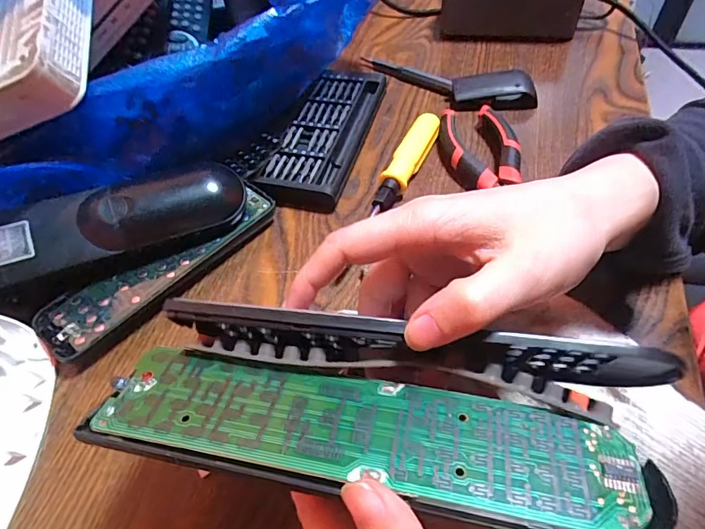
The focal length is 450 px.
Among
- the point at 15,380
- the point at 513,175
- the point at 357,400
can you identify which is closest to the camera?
the point at 357,400

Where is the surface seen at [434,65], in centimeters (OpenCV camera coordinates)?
(7.8, -18.9, 42.6)

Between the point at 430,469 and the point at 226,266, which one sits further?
the point at 226,266

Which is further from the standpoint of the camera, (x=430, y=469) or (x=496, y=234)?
(x=496, y=234)

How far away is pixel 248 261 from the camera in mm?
297

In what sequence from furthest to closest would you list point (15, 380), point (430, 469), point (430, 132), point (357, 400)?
point (430, 132)
point (15, 380)
point (357, 400)
point (430, 469)

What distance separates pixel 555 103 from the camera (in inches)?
15.00

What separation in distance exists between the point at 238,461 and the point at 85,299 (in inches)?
6.85

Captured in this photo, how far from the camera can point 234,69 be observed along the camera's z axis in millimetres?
311

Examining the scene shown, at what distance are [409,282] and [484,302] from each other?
0.222ft

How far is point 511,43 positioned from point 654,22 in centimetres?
140.1

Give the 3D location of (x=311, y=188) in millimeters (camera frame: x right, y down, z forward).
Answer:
(-29, -53, 313)

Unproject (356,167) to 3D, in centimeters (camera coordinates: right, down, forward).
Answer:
(0.3, -7.4, 34.5)

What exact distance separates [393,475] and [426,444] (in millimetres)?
16

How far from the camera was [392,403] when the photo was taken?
0.535ft

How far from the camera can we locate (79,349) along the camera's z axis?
9.76 inches

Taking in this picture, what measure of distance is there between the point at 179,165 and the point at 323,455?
25.9cm

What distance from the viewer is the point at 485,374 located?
0.535 feet

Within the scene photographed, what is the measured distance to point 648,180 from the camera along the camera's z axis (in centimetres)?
19.7

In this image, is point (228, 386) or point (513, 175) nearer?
point (228, 386)

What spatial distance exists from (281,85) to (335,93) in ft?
0.174

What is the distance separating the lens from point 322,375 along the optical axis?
0.174m

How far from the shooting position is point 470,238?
0.570 feet
